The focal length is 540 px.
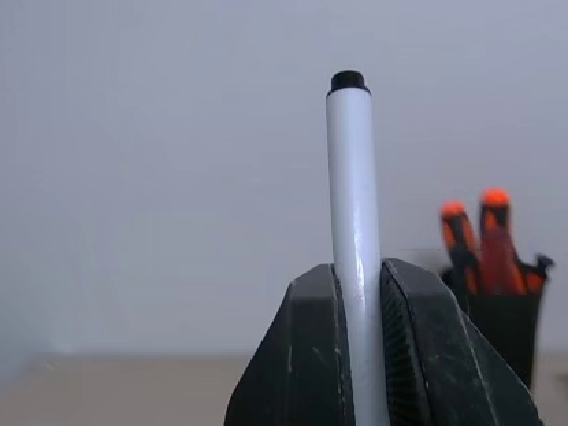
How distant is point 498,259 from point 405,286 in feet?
1.154

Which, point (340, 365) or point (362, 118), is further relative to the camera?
point (362, 118)

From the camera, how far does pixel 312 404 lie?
0.061 metres

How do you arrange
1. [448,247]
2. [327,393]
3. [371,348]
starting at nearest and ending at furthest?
[327,393], [371,348], [448,247]

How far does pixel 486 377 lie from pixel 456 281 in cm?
37.7

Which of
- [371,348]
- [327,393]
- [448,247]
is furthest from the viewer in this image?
[448,247]

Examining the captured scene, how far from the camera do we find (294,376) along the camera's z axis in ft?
0.214

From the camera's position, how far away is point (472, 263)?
1.348 ft

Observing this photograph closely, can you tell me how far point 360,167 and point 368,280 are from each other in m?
0.023

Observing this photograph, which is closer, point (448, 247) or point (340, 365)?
point (340, 365)

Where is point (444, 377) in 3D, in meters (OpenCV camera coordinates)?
(0.019, 0.019, 0.062)

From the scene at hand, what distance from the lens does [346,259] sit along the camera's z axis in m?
0.095

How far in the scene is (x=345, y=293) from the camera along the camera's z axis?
92mm

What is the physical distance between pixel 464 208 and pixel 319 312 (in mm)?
457

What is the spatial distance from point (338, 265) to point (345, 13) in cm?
45.0

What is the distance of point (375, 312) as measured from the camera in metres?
0.089

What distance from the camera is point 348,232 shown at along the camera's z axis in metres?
0.099

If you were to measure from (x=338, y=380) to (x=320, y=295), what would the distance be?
19 millimetres

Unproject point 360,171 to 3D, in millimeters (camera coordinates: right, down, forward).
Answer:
(15, -8, 103)

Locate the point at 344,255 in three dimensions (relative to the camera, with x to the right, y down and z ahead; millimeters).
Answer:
(11, 8, 96)

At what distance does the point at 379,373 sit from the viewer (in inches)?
3.22

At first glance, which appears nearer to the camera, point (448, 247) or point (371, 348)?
point (371, 348)

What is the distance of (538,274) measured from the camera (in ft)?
1.375
